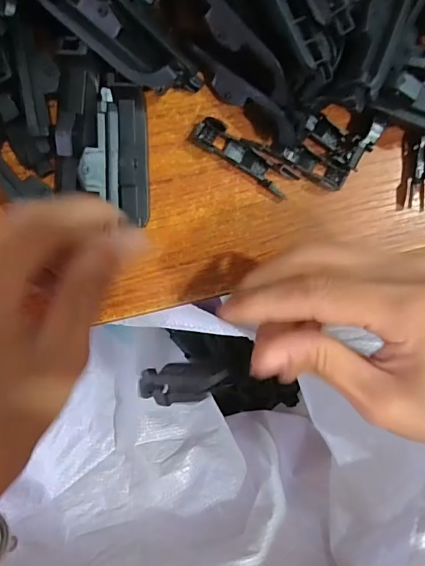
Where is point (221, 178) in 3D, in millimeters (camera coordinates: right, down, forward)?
(5, -54, 220)

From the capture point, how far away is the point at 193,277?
223 millimetres

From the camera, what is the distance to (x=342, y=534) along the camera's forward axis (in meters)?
0.315

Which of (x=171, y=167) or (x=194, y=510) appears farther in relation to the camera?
(x=194, y=510)

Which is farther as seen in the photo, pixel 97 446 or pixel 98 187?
pixel 97 446

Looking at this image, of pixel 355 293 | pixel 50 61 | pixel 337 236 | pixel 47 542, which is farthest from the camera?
pixel 47 542

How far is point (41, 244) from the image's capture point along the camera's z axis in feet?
0.467

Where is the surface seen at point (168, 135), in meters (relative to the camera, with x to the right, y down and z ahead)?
(-0.022, -0.075, 0.218)

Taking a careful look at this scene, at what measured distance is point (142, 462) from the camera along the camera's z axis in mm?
333

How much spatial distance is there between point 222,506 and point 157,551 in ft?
0.183

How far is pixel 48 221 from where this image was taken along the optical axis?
145 millimetres

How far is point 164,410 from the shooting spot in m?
0.374

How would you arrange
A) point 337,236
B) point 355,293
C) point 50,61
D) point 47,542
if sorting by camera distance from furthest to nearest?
point 47,542 > point 337,236 > point 50,61 > point 355,293

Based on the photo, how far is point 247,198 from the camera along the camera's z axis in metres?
0.221

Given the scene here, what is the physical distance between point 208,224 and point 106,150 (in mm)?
61

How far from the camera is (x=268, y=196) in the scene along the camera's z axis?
0.728 ft

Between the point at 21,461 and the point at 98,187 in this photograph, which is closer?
the point at 21,461

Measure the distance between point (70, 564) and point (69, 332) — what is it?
0.200 m

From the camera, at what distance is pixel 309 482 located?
0.372 meters

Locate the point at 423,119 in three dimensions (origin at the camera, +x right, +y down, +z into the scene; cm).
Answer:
(9.7, -7.5, 19.7)

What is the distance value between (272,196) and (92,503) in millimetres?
261

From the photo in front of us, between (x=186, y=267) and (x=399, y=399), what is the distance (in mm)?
116

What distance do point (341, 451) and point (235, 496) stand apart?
85mm
